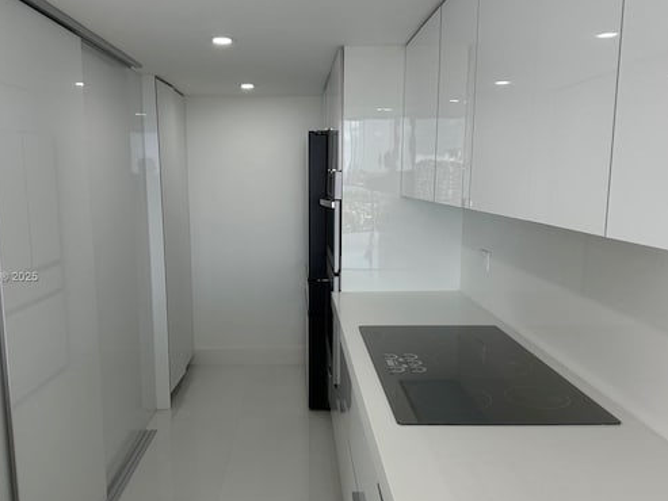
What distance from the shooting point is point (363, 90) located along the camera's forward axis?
2.85 meters

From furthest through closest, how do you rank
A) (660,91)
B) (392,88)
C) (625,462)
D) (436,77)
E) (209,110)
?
(209,110)
(392,88)
(436,77)
(625,462)
(660,91)

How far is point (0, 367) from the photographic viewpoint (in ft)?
5.76

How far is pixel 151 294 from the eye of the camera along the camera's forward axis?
3692mm

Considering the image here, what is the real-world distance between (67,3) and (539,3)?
1.72 meters

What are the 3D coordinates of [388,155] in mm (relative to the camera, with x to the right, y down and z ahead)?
(280, -498, 2879)

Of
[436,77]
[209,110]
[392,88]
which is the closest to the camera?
[436,77]

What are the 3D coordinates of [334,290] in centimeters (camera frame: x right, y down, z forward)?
(0, 23, 305)

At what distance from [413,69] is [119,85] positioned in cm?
168

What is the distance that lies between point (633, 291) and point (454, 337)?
809 millimetres

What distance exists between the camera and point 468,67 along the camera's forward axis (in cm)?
180

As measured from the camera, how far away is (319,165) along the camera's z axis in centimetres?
380

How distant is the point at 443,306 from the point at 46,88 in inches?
79.2

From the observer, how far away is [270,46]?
110 inches

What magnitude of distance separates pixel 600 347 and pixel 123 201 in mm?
2596

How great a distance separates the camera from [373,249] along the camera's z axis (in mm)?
2978

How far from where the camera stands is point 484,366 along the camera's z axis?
6.03ft

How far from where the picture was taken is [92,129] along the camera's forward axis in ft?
8.73

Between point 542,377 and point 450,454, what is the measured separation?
0.63 meters

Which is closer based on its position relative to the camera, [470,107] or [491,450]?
[491,450]

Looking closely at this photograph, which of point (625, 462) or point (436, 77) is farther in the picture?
point (436, 77)

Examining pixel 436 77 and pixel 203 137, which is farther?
pixel 203 137

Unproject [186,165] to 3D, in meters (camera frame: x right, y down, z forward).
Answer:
(-1.29, -0.73, 4.64)
